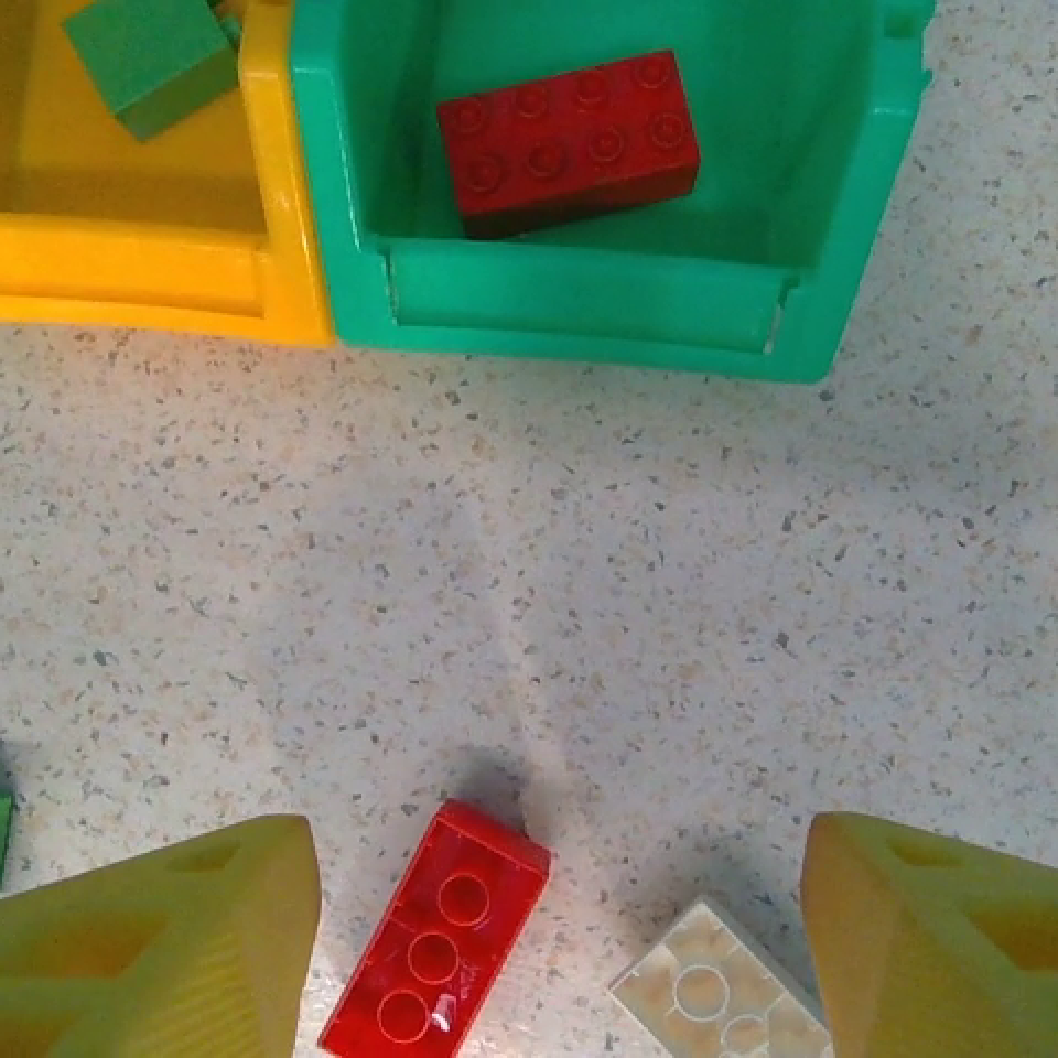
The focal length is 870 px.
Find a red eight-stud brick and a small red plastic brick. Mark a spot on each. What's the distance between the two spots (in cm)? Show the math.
Red eight-stud brick: pixel (569, 139), depth: about 22.1 cm
Small red plastic brick: pixel (437, 926), depth: about 21.0 cm
Offset in the image plane: about 20.0 cm
Depth offset = 22.1 - 21.0 = 1.1 cm
Distance = sqrt(offset in the image plane^2 + depth offset^2) = sqrt(20.0^2 + 1.1^2) = 20.0 cm
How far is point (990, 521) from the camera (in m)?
0.230
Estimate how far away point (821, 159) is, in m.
0.190
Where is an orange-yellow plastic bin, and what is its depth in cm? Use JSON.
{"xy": [80, 261], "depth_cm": 20.9}
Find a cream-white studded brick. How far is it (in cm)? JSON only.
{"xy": [730, 997], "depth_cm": 20.5}
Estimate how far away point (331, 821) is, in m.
0.235
